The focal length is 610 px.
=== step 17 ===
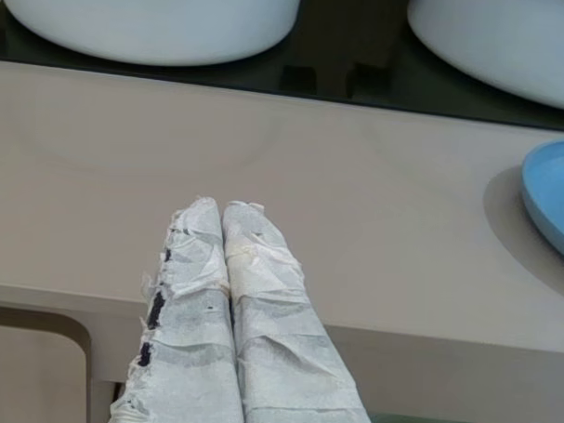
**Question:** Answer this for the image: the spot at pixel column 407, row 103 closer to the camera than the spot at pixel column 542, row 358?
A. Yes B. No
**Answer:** B. No

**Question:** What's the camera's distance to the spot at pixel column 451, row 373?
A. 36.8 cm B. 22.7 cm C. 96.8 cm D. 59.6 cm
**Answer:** A. 36.8 cm

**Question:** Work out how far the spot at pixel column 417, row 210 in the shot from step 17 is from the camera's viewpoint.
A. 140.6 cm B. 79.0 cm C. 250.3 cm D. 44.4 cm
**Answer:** D. 44.4 cm

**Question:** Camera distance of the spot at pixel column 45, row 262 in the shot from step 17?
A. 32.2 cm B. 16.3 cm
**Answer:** A. 32.2 cm

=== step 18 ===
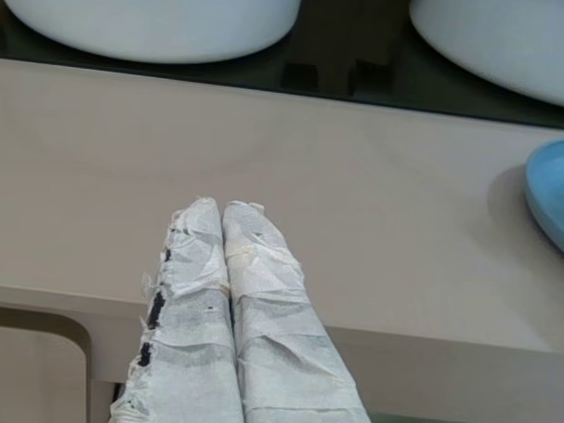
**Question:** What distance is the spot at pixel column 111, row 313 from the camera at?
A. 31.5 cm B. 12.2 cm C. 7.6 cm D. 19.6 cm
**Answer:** A. 31.5 cm

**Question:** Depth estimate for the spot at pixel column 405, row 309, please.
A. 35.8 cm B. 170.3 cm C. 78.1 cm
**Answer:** A. 35.8 cm

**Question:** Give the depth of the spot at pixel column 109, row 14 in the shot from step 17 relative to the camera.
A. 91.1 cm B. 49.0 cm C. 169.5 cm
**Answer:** B. 49.0 cm

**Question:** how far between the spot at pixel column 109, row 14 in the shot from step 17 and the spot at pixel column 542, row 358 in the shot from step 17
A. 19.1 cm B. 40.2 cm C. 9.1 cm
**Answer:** B. 40.2 cm

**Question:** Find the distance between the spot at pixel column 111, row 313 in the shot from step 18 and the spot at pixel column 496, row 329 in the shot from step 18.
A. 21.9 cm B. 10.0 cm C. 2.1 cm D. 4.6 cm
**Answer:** A. 21.9 cm

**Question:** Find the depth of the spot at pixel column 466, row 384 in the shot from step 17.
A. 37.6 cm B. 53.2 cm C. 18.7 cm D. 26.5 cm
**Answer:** A. 37.6 cm

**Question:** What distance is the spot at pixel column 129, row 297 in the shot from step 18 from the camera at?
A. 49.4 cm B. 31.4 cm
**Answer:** B. 31.4 cm

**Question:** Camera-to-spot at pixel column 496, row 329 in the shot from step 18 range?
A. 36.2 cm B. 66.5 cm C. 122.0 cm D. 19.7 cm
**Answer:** A. 36.2 cm

